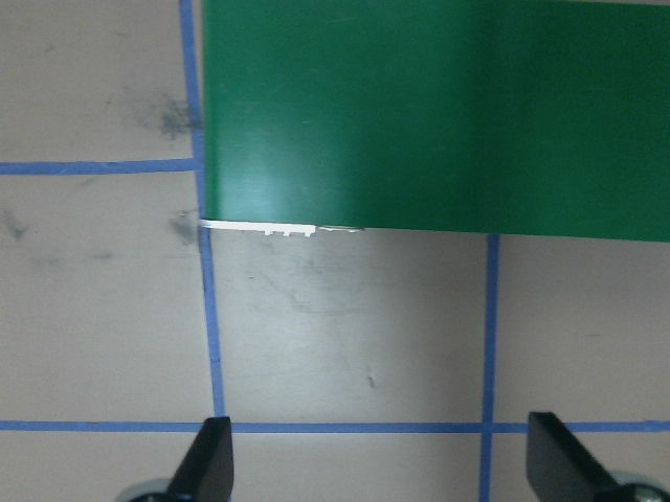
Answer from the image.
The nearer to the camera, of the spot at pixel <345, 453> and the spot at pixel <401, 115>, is the spot at pixel <401, 115>.
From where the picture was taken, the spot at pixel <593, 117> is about 32 centimeters away.
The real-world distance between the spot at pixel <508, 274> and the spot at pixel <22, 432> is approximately 46 centimeters.
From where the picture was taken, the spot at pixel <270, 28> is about 31 centimeters away.
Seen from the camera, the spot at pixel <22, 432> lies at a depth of 45 centimeters.
